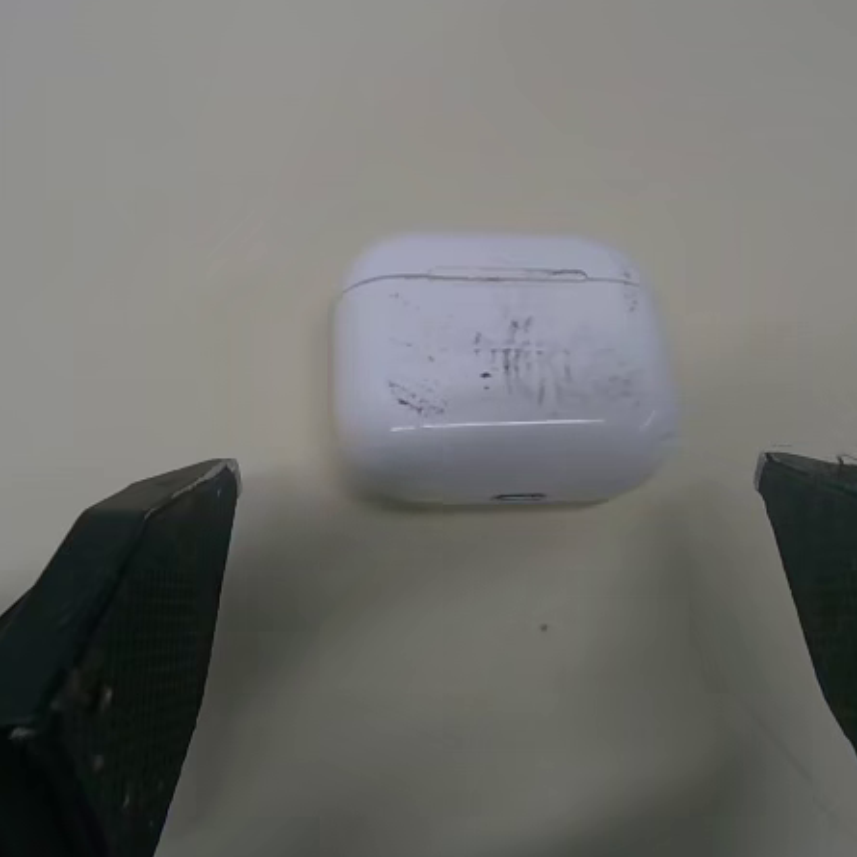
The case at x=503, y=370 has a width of 4.6 centimetres.
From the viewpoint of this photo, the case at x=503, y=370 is 10.0 centimetres away.
